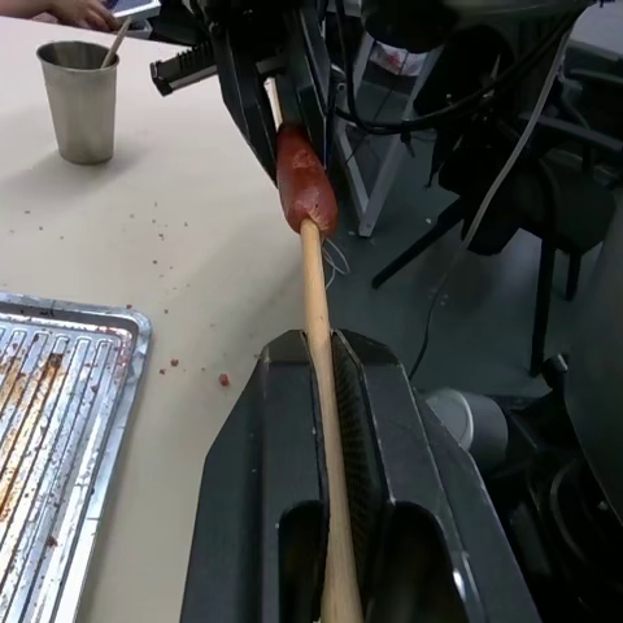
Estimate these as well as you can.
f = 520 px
So how far away from us is the cup in this picture?
=> 40.4 cm.
From this photo, how wide is the cup?
=> 5.2 cm.
how far away is the skewer from the camera in this shot
=> 11.7 cm.
how long the cup is?
=> 9.9 cm.
